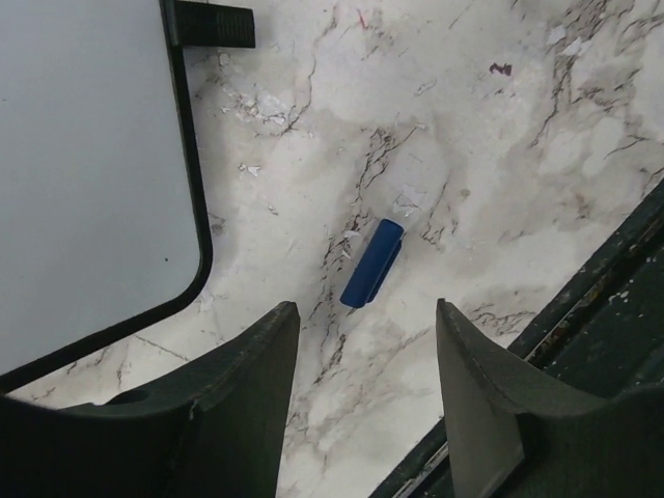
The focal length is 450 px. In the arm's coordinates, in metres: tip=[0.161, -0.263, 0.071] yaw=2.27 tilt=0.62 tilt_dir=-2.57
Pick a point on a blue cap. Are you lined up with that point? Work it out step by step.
Blue cap: pixel (371, 264)
Where the gripper would land, going straight down: (360, 264)
Error right in the image ≈ 0.004 m
Error up in the image ≈ 0.000 m
Image right, in the arm's axes = (cos(yaw), sin(yaw)) = (cos(2.27), sin(2.27)) = (-0.644, 0.765)
Image up, in the arm's axes = (-sin(yaw), cos(yaw)) = (-0.765, -0.644)
Move = error right * image right + error up * image up = 0.004 * (-0.644, 0.765) + 0.000 * (-0.765, -0.644) = (-0.003, 0.003) m
Target = tip + move = (0.161, -0.263) + (-0.003, 0.003) = (0.158, -0.260) m
Distance to move = sqrt((-0.003)^2 + 0.003^2) = 0.004 m
Lined up (within 0.02 m)? 0.004 < 0.02, so yes
